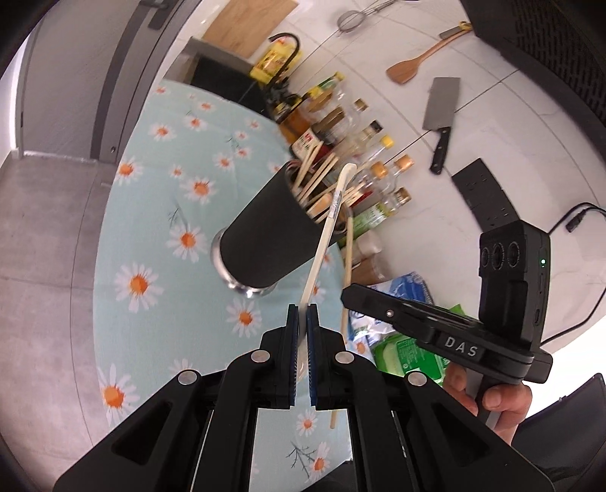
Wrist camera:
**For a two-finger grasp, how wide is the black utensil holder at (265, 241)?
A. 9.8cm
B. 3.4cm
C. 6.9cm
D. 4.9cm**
A

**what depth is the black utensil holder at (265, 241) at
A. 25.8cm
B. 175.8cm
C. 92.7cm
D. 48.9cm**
A

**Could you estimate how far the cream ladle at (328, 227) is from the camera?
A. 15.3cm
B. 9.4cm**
A

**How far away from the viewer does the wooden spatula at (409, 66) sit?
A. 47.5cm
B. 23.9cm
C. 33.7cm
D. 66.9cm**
A

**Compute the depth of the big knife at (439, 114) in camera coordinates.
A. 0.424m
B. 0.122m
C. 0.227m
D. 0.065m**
A

